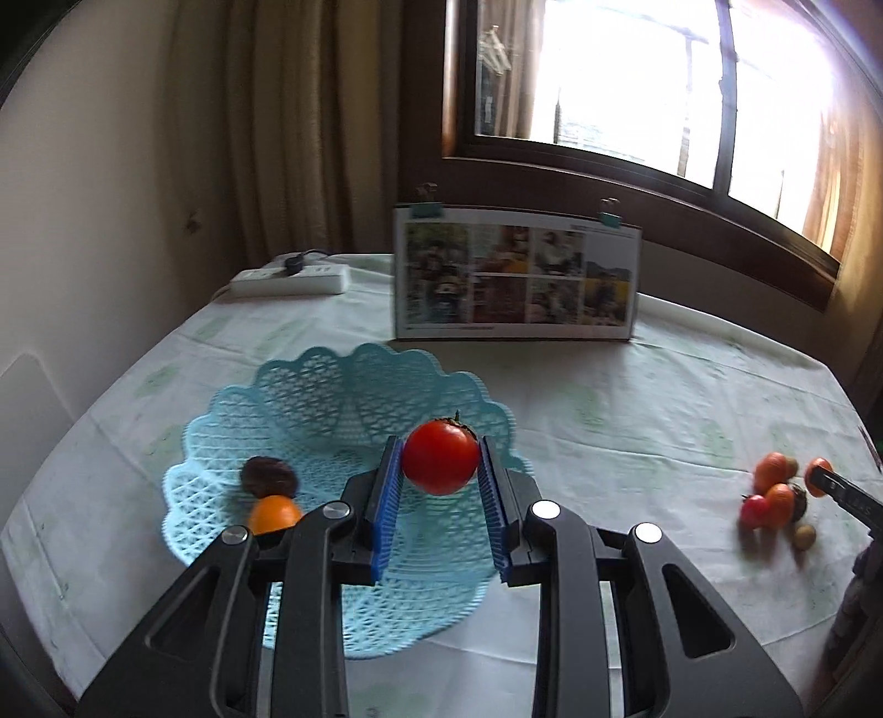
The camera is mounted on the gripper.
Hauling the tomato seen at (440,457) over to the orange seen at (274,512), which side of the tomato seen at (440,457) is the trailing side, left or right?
right

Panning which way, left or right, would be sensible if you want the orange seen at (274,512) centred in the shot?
left

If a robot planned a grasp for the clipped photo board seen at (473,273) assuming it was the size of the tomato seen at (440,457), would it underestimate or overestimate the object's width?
underestimate

